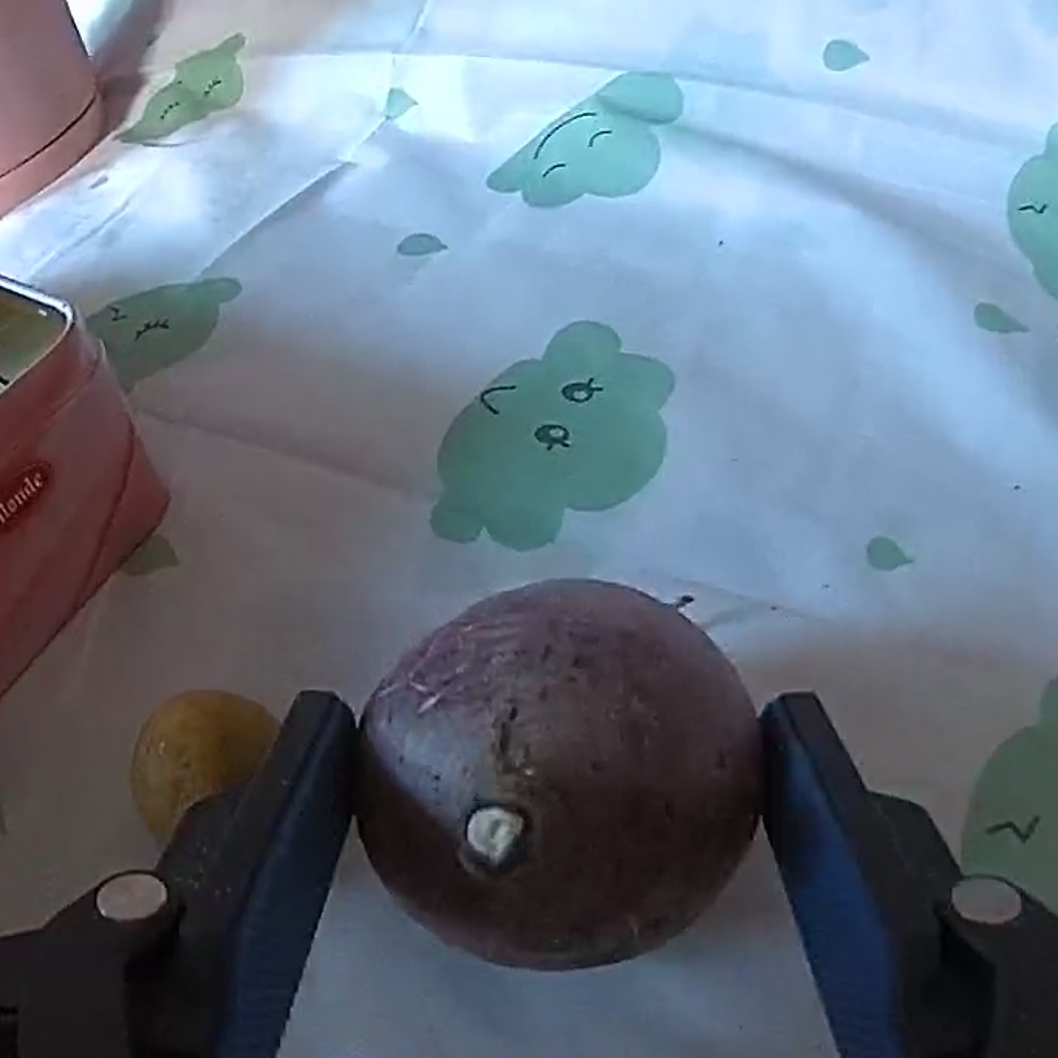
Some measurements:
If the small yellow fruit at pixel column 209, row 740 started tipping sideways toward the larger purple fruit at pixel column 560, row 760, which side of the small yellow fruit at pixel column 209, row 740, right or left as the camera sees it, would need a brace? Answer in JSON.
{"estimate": "right"}
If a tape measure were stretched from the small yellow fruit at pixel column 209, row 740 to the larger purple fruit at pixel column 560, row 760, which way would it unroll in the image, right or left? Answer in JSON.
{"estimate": "right"}
